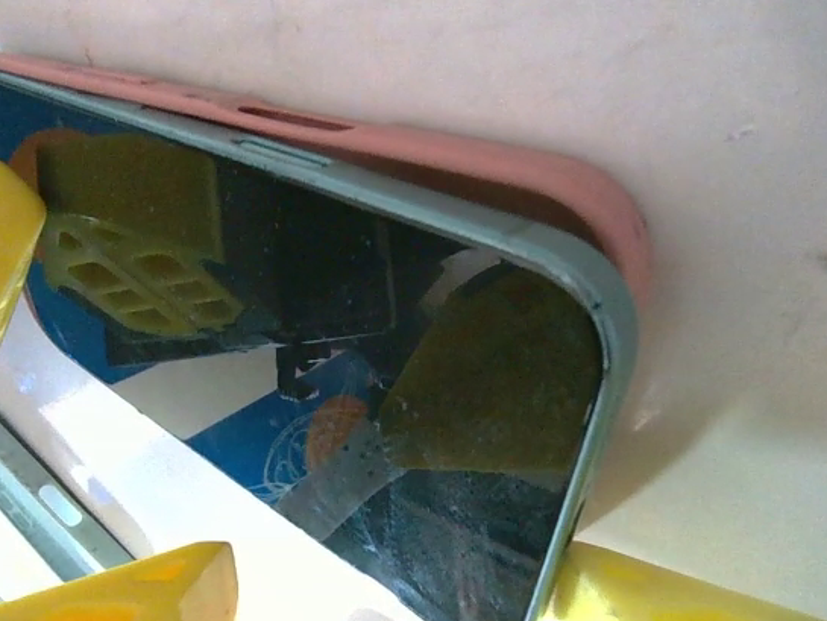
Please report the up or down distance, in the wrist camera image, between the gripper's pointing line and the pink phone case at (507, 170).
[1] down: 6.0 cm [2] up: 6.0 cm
2

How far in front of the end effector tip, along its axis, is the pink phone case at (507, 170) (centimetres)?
0.5 cm

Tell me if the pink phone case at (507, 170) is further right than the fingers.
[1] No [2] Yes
2

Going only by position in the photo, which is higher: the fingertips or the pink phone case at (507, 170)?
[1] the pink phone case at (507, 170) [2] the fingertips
1

